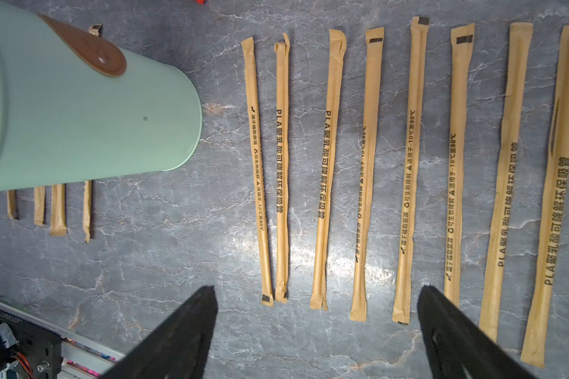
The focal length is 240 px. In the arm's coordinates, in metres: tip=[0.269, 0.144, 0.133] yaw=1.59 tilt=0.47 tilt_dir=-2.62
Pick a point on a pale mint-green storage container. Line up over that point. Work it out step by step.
Pale mint-green storage container: pixel (68, 124)
Spot straight below the gripper: (347, 220)
Offset right in the image ~ -0.151 m
Offset up in the image ~ 0.070 m
Image right, in the arm's axes = (cos(yaw), sin(yaw)) = (cos(1.59), sin(1.59)) = (-0.019, 1.000)
Image up, in the arm's axes = (-sin(yaw), cos(yaw)) = (-1.000, -0.019)
Move = offset right * image right + offset up * image up = -0.151 * (-0.019, 1.000) + 0.070 * (-1.000, -0.019) = (-0.067, -0.152) m
Target = tip + move = (0.269, 0.144) + (-0.067, -0.152) = (0.202, -0.008) m
Length of the move = sqrt((-0.067)**2 + (-0.152)**2) = 0.166 m
Already lined up (within 0.02 m)? 0.166 >= 0.02, so no
